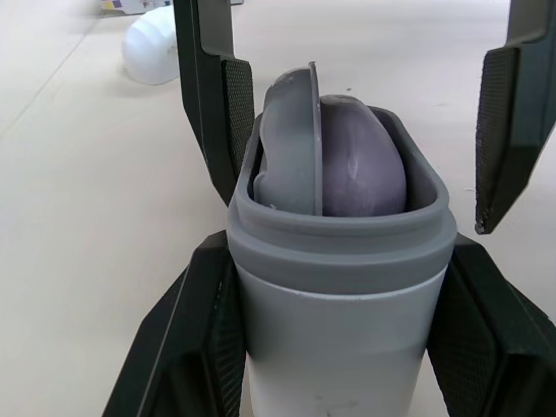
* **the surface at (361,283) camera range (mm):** 62
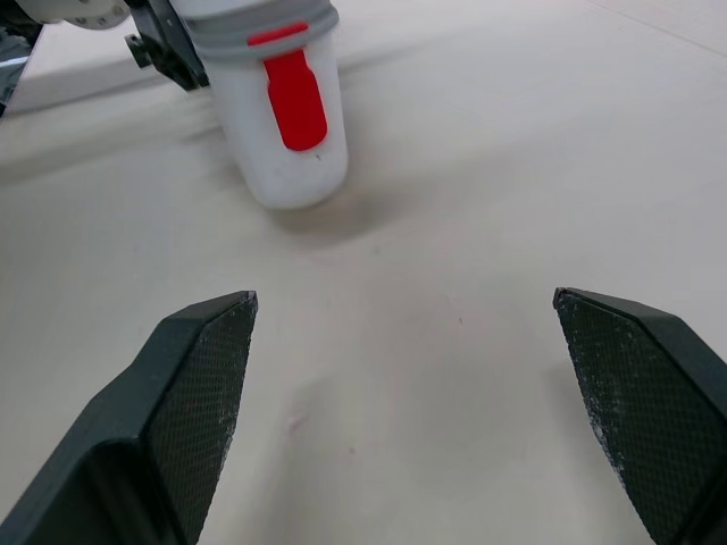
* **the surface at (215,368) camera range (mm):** 76
